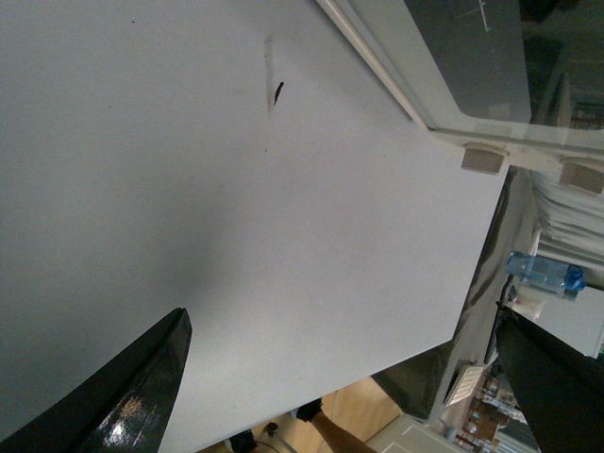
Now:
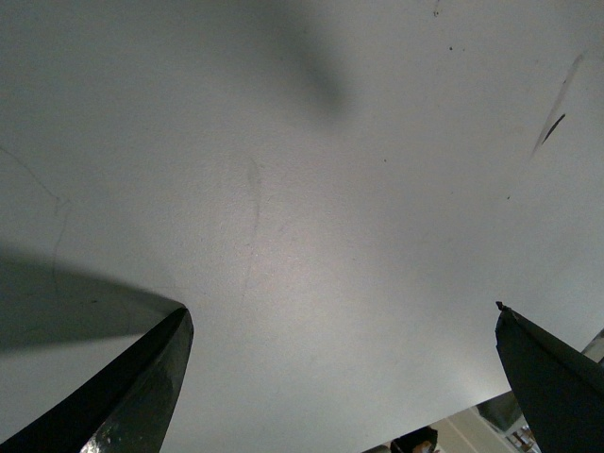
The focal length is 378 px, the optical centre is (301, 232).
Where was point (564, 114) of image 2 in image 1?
[283, 82]
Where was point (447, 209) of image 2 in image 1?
[202, 156]
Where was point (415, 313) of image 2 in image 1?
[221, 259]
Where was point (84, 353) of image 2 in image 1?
out of view
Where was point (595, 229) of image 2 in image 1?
[384, 188]
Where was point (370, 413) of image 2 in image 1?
[224, 377]
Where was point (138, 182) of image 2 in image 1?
out of view
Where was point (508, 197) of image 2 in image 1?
[265, 149]
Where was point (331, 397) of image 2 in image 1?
hidden
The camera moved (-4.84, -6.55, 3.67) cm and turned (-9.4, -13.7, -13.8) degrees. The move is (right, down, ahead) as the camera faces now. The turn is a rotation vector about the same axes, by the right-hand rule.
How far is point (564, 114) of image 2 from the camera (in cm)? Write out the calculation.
Match in image 1: (283, 82)
Lens distortion: small
Without the rotation = (283, 82) rotated by (9.4, 13.7, 13.8) degrees = (425, 10)
Disparity in x = 425 - 564 = -139 px
Pixels from centre = 425 - 301 = 124 px
Depth = (focal length * move right - pixels from centre * move ahead) / disparity = (378 * (-4.84) - 124 * 3.67) / (-139) = (-1829.52 - 455.08) / (-139) = -2284.6 / (-139) = 16.4 cm
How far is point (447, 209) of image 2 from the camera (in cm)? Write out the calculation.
Match in image 1: (202, 156)
Lens distortion: small
Without the rotation = (202, 156) rotated by (9.4, 13.7, 13.8) degrees = (320, 81)
Disparity in y = 81 - 209 = -128 px
Pixels from centre = 81 - 232 = -151 px
Depth = (focal length * move down - pixels from centre * move ahead) / disparity = (378 * (-6.55) - (-151) * 3.67) / (-128) = (-2475.9 - (-554.17)) / (-128) = -1921.73 / (-128) = 15.0 cm
